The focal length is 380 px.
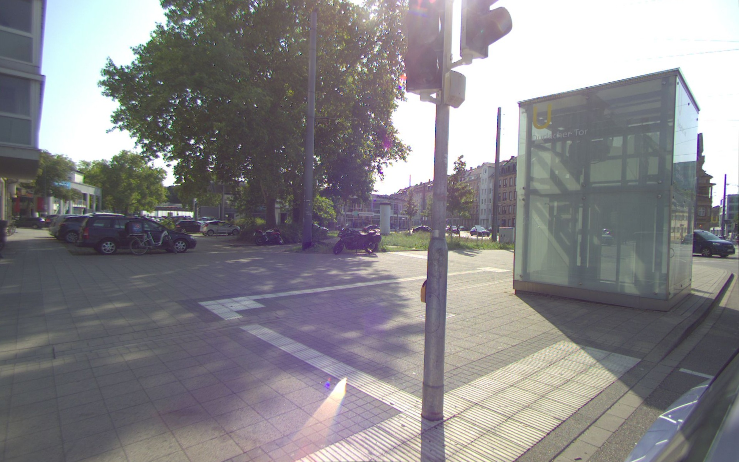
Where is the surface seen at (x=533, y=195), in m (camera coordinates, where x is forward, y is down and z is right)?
(8.44, -0.67, 3.74)

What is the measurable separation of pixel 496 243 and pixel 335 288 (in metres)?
18.7

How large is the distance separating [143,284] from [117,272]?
74.4 inches

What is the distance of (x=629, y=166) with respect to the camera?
715 centimetres

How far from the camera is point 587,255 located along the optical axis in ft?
25.2

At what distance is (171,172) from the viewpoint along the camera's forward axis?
22381 millimetres

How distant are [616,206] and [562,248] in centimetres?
151

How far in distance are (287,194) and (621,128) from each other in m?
41.4

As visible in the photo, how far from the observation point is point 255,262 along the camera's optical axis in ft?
39.3

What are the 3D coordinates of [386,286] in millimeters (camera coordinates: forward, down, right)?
(8945, 1353, 510)

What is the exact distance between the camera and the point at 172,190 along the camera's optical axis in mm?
30640

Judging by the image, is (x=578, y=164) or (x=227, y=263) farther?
(x=227, y=263)

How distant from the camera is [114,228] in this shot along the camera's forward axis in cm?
1470

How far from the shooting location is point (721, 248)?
84.0 feet

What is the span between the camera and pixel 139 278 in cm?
868

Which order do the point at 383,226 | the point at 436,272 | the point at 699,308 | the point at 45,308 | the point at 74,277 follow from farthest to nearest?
the point at 383,226, the point at 436,272, the point at 74,277, the point at 699,308, the point at 45,308

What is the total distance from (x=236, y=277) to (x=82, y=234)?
8.86m

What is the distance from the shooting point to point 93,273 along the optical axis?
9159 mm

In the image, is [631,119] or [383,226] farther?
[383,226]

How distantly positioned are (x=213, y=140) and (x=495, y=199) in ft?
66.6

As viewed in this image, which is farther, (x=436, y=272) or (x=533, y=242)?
(x=436, y=272)

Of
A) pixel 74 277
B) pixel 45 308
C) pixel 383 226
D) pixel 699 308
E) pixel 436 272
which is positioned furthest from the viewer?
pixel 383 226

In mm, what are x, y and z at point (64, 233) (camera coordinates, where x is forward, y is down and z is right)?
(19900, 356, -15602)
